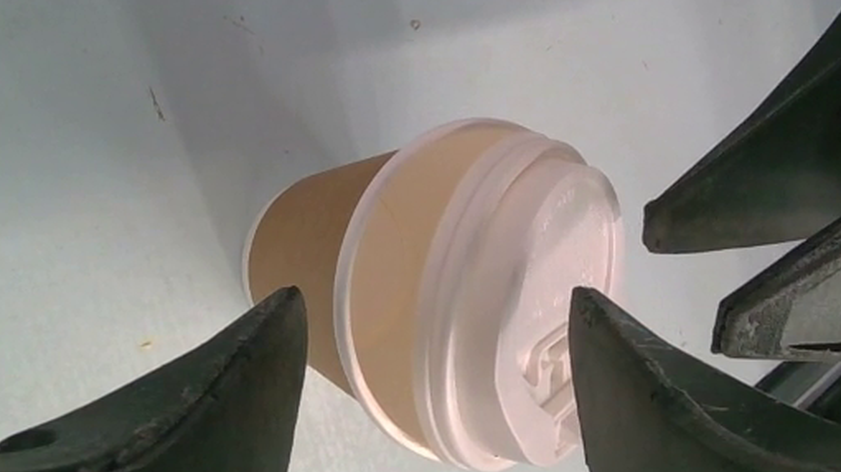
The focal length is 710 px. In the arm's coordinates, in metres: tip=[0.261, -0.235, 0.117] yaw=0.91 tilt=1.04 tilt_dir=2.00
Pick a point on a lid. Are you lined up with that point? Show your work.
Lid: at (530, 245)
Spot straight below the gripper: (428, 301)
Gap right in the image: about 0.026 m
Gap up in the image: about 0.012 m
Image right, in the arm's axes = (cos(yaw), sin(yaw)) = (cos(0.91), sin(0.91)) = (0.614, 0.790)
Image up, in the arm's axes = (-sin(yaw), cos(yaw)) = (-0.790, 0.614)
Move = gap right * image right + gap up * image up = 0.026 * (0.614, 0.790) + 0.012 * (-0.790, 0.614) = (0.006, 0.028) m
Target = tip + move = (0.261, -0.235) + (0.006, 0.028) = (0.267, -0.207) m
Distance to move = sqrt(0.006^2 + 0.028^2) = 0.029 m
Lined up (within 0.02 m)? 0.029 >= 0.02, so no
